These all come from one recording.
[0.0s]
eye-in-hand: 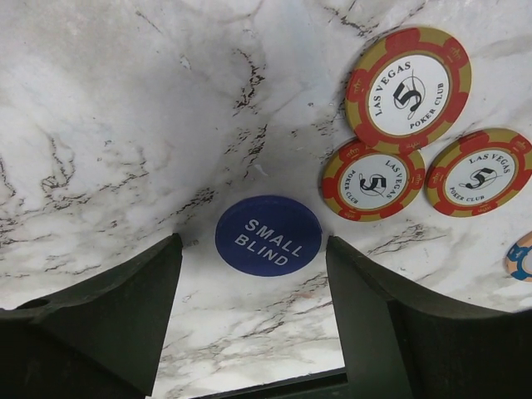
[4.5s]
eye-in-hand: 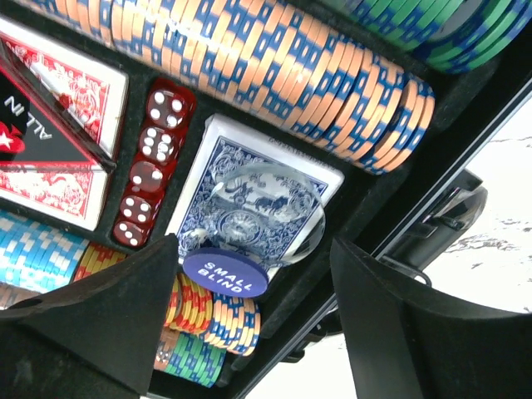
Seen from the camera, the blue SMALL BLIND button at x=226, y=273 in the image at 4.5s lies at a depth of 17 cm.
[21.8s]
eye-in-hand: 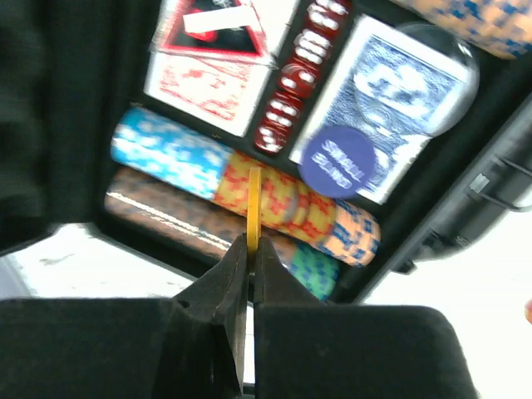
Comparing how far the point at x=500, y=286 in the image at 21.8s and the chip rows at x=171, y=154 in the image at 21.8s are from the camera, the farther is the point at x=500, y=286 in the image at 21.8s.
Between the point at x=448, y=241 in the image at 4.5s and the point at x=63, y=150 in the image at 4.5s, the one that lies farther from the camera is the point at x=448, y=241 in the image at 4.5s.
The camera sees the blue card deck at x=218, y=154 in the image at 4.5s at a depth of 14 cm.
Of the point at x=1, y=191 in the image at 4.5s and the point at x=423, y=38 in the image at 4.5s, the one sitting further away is the point at x=1, y=191 in the image at 4.5s.
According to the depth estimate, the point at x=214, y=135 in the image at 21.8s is 21 cm from the camera.
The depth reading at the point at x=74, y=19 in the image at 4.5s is 10 cm.
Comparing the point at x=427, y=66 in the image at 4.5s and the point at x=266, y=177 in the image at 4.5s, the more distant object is the point at x=266, y=177 in the image at 4.5s.
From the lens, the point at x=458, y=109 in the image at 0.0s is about 11 cm away.
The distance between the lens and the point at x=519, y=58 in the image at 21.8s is 15 cm.
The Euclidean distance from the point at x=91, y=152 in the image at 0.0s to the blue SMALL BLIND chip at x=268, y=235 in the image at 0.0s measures 8 cm.
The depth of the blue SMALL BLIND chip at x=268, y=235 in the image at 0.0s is 14 cm.
